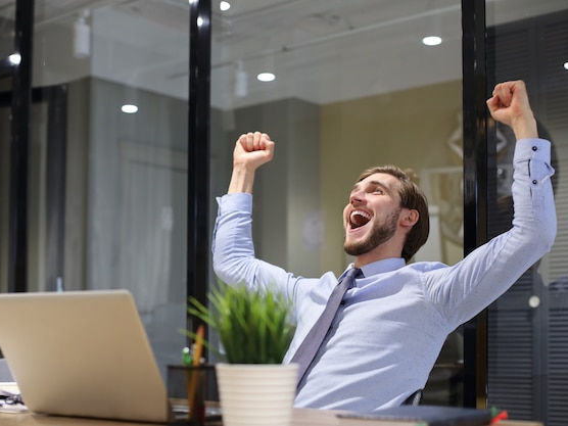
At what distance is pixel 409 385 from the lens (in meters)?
2.62

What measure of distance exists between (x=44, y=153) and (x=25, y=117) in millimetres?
217

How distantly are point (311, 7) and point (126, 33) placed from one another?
3.78 feet

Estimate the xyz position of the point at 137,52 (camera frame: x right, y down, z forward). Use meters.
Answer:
(-0.67, -0.74, 4.40)

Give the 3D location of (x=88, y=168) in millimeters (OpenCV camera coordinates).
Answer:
(-929, -214, 4542)

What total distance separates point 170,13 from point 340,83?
1.10m

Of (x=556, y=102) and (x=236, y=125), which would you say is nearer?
(x=556, y=102)

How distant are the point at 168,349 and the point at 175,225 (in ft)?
1.76

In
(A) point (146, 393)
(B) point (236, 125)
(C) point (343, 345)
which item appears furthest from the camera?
(B) point (236, 125)

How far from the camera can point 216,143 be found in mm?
3958

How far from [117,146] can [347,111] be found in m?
1.38

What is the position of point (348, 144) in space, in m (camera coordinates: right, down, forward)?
(0.24, -0.25, 3.47)

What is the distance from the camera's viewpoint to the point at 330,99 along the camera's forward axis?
3560mm

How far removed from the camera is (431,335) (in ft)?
8.80

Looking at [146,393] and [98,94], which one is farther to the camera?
[98,94]

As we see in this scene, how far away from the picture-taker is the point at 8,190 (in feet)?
16.4

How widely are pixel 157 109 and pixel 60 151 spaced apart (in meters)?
0.72

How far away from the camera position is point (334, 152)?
351cm

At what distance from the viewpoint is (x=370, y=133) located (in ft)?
11.2

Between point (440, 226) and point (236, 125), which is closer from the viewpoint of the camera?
point (440, 226)

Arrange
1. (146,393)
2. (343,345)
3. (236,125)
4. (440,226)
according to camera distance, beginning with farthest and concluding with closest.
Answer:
(236,125)
(440,226)
(343,345)
(146,393)

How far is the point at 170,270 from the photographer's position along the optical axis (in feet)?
13.6

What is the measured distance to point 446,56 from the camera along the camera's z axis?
3256 mm
